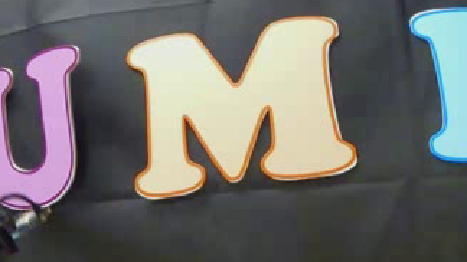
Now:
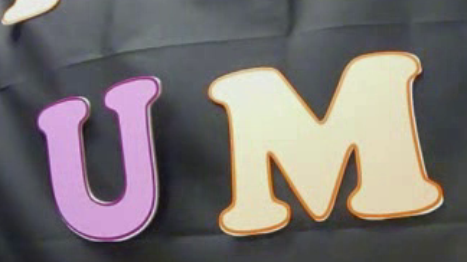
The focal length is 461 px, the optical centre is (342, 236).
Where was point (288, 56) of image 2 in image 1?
[207, 22]
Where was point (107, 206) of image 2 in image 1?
[28, 174]
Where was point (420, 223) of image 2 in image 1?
[334, 184]
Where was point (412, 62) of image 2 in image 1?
[330, 26]
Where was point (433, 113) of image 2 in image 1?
[349, 75]
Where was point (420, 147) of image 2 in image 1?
[334, 109]
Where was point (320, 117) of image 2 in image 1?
[235, 80]
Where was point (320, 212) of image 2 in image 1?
[234, 173]
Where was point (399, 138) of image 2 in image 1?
[314, 100]
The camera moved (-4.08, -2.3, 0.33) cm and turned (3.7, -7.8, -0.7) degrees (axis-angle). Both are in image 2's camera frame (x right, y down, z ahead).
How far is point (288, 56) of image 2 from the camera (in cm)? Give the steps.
Match in image 1: (207, 22)
Lens distortion: too large to triangulate
Depth ≈ 79.2 cm
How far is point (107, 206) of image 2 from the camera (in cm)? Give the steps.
Match in image 1: (28, 174)
Lens distortion: too large to triangulate
Depth ≈ 82.3 cm
